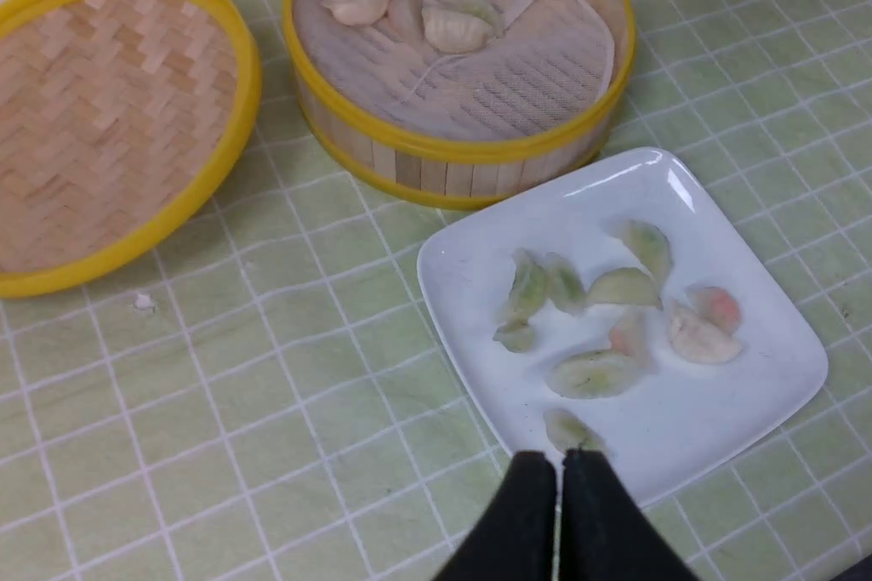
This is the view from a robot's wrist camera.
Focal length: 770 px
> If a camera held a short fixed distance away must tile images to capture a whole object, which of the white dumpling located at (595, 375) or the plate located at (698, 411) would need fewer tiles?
the white dumpling
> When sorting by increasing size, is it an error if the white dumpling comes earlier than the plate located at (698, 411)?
no
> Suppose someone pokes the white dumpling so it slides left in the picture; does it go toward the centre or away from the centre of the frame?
toward the centre
